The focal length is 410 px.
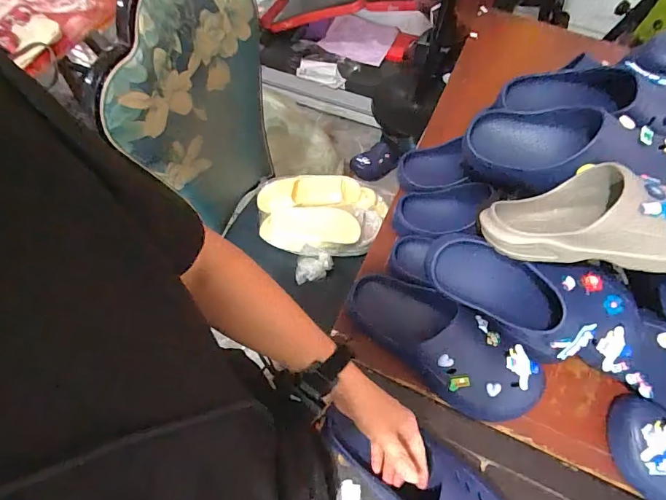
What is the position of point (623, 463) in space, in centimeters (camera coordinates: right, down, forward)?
(39.1, 28.7, 54.7)

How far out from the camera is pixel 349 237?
1.032 metres

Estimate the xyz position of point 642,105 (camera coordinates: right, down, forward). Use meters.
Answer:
(0.422, -0.197, 0.554)

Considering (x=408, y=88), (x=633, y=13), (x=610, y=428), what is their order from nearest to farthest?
(x=610, y=428) < (x=633, y=13) < (x=408, y=88)

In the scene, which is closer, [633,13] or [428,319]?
[428,319]

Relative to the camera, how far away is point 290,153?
1.549 meters

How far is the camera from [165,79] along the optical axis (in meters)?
0.739

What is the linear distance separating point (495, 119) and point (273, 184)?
27.11 inches

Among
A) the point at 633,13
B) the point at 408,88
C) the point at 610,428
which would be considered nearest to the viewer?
the point at 610,428

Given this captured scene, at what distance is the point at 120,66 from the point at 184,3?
0.162 m

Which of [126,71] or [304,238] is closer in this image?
[126,71]

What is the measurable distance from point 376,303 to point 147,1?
61.3 cm

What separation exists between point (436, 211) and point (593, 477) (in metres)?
0.447

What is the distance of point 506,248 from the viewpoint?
1.619 ft

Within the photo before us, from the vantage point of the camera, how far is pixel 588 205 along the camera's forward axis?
0.518 m

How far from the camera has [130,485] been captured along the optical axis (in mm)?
218

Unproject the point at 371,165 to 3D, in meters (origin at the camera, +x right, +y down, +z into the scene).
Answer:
(0.169, -0.364, 1.756)

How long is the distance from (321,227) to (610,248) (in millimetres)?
692

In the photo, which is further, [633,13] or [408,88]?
[408,88]

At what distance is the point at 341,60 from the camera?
2.039 meters

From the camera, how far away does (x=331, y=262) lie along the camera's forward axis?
1.110m

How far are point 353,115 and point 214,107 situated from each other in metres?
1.164

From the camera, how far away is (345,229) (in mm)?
1048
